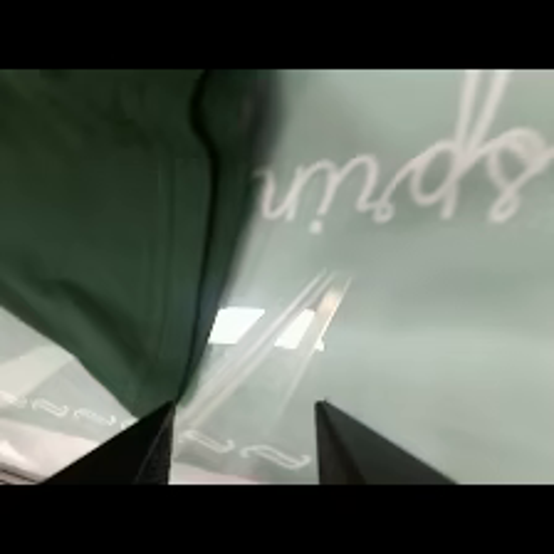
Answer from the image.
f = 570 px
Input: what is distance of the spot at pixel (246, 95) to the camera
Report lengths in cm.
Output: Close to 16.1 cm.
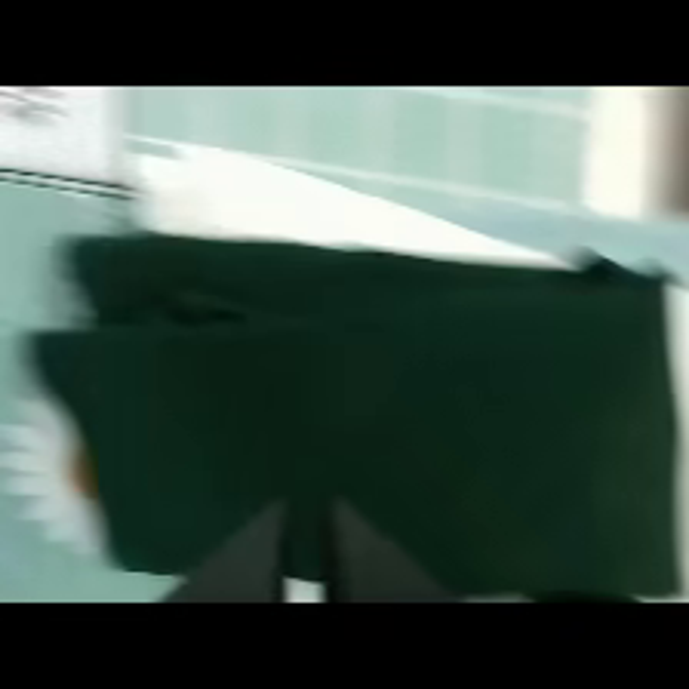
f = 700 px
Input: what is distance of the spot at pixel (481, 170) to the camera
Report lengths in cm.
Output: Close to 45.1 cm.
